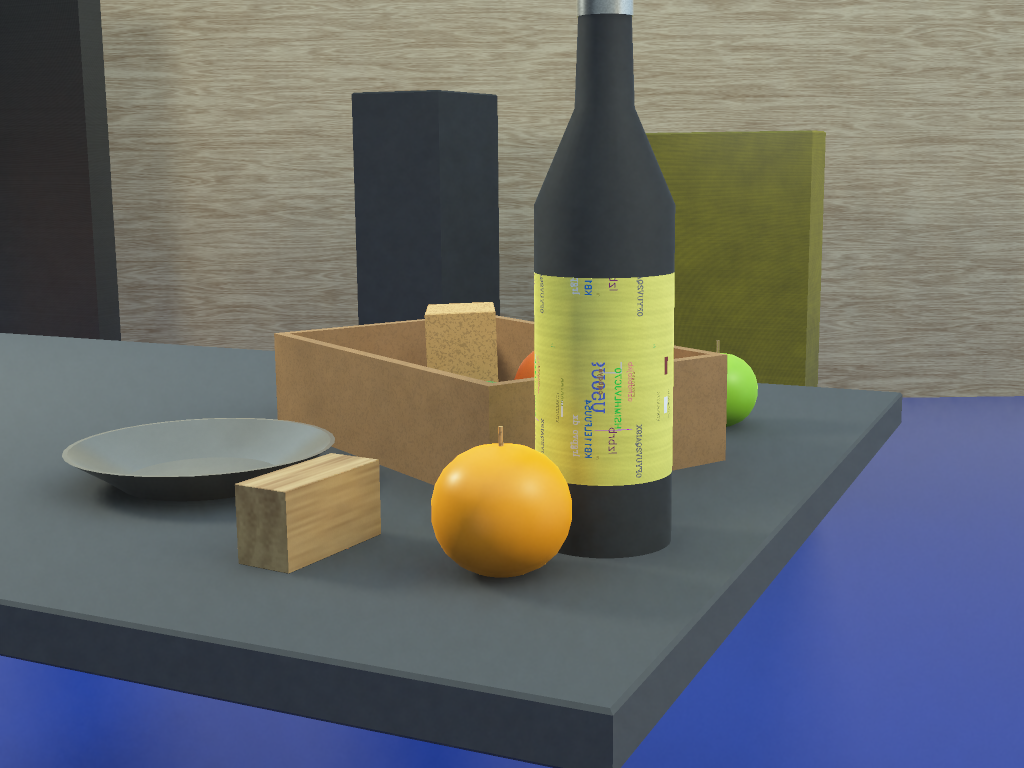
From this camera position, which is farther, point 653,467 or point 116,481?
point 116,481

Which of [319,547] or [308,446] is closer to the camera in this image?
[319,547]

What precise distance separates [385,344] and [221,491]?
29.4 cm

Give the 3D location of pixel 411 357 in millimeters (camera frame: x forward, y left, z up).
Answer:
(1099, 84, 22)

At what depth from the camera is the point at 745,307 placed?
3.082 m

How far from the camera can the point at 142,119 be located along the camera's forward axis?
168.00 inches

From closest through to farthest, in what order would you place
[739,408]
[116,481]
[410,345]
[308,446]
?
1. [116,481]
2. [308,446]
3. [739,408]
4. [410,345]

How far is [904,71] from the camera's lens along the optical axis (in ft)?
14.092

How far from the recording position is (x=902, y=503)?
3158mm

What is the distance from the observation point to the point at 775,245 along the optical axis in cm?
302.9

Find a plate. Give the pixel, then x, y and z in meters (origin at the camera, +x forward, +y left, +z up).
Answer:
(195, 455), at (0.924, 0.223, -0.050)

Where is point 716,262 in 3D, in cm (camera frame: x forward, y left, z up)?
(309.4, -48.3, 28.7)

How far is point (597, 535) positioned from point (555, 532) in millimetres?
53

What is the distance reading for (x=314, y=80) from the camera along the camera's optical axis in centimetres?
425.8

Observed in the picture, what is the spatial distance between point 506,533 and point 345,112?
3802mm

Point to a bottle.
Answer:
(606,305)

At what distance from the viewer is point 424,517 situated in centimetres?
78.2

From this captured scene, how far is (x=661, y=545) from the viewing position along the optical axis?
2.345 ft

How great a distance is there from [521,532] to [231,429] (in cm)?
37.2
